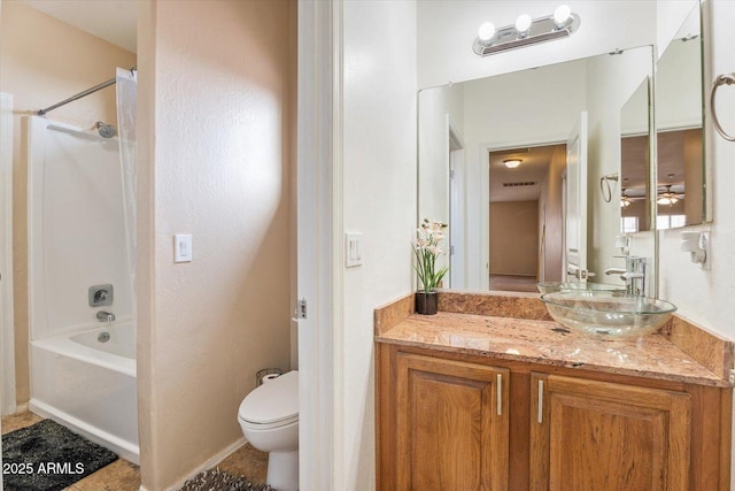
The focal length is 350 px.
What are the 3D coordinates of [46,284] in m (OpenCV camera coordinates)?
(-2.12, 0.26, 2.31)

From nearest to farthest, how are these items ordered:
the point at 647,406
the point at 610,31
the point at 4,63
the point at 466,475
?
1. the point at 647,406
2. the point at 466,475
3. the point at 610,31
4. the point at 4,63

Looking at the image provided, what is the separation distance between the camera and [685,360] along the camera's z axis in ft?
3.54

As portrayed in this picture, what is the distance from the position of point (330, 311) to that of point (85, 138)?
2.56 meters

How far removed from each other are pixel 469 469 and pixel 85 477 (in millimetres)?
1803

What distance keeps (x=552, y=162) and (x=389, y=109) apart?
2.66 ft

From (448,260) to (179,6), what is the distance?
1769mm

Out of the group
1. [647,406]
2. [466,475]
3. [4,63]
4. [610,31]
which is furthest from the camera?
[4,63]

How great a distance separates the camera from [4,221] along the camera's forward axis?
214cm

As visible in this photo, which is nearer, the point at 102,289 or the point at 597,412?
the point at 597,412

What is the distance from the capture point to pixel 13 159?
7.25ft

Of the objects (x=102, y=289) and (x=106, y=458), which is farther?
(x=102, y=289)

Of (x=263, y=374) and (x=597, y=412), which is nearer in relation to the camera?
(x=597, y=412)

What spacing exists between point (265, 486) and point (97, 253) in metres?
2.07

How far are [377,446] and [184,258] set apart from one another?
120 cm

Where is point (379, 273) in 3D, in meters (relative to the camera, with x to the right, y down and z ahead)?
(0.05, 0.11, 1.41)

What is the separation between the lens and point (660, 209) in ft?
4.38

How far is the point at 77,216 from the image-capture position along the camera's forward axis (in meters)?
2.47

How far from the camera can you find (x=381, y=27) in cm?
144

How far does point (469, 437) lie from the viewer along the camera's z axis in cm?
122

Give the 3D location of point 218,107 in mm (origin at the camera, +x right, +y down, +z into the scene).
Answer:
(-790, -732, 1854)

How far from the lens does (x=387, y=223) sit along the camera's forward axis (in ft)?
4.85

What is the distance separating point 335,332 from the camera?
3.69 ft
